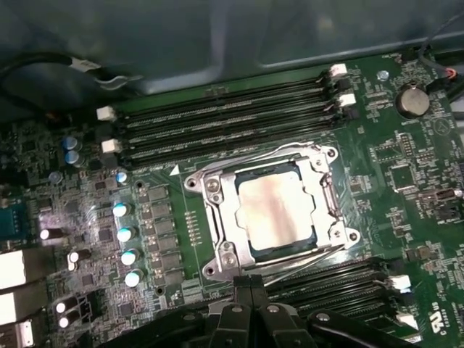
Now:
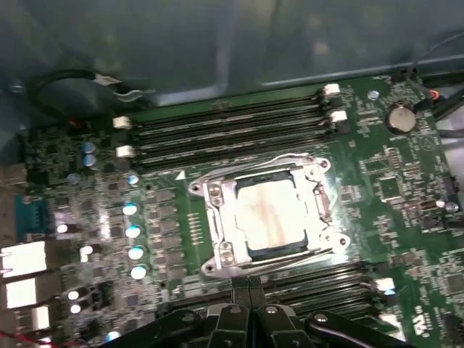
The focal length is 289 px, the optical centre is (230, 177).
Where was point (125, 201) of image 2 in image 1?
[114, 201]
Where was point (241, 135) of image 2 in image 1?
[240, 123]
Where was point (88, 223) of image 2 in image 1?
[74, 227]
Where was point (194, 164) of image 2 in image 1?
[189, 157]
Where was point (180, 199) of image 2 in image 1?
[175, 197]
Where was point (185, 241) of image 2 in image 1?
[183, 243]
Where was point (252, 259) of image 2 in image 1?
[256, 260]
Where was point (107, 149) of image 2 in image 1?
[92, 144]
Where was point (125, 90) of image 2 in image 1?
[107, 77]
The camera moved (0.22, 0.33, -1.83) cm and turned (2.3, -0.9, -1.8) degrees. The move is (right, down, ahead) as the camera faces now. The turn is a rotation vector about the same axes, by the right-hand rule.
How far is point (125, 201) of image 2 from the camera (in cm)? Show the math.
Same point in image 1: (114, 201)
Lens distortion: small
Corrected for the turn = (114, 201) rotated by (-2.3, 0.9, 1.8) degrees = (118, 209)
Disparity in y = 209 - 201 = 8 px, too small to triangulate
Estimated depth ≈ 19.7 cm
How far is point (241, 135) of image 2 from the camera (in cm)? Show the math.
Same point in image 1: (240, 123)
Lens distortion: small
Corrected for the turn = (240, 123) rotated by (-2.3, 0.9, 1.8) degrees = (246, 135)
Disparity in x = 246 - 241 = 5 px, too small to triangulate
Estimated depth ≈ 20.7 cm
